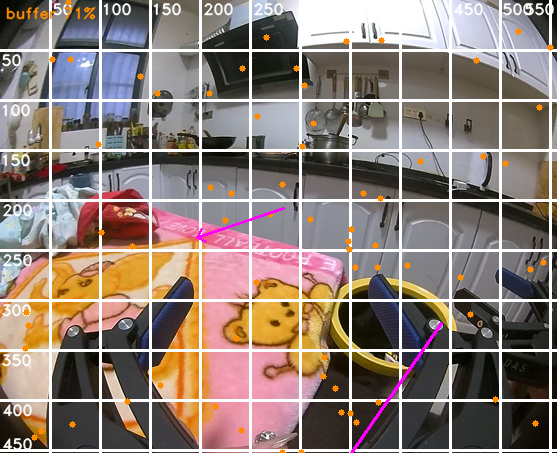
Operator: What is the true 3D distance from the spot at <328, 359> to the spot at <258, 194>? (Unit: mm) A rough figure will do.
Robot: 908 millimeters
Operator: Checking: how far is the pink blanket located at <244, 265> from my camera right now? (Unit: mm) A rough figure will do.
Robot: 403 millimeters
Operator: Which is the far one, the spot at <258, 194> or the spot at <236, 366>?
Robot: the spot at <258, 194>
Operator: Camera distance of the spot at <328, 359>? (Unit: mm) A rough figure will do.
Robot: 232 millimeters
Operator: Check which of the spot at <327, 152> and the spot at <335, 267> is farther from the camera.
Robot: the spot at <327, 152>
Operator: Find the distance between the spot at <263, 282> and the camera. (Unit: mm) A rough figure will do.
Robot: 352 millimeters
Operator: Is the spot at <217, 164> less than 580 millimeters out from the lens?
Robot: no
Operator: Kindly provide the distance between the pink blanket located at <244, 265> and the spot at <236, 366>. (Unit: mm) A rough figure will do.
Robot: 228 millimeters
